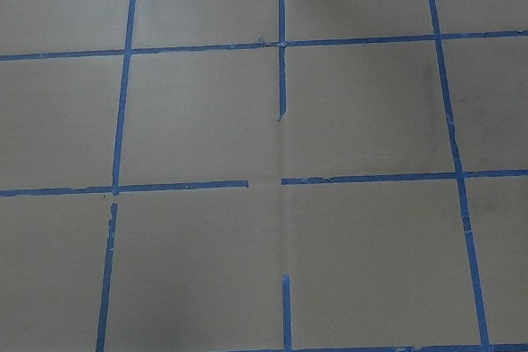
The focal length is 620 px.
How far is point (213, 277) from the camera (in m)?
0.830
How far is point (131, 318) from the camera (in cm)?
81.5
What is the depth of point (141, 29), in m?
1.007
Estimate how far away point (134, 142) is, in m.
0.925
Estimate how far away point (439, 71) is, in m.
0.945
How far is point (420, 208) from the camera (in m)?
0.861
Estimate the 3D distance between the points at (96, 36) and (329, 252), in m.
0.518
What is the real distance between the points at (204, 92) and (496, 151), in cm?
43.7
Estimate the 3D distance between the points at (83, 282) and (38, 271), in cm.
6.7
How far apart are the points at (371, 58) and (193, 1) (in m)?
0.312
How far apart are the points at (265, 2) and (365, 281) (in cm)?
49.2
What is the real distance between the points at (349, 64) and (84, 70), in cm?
41.7
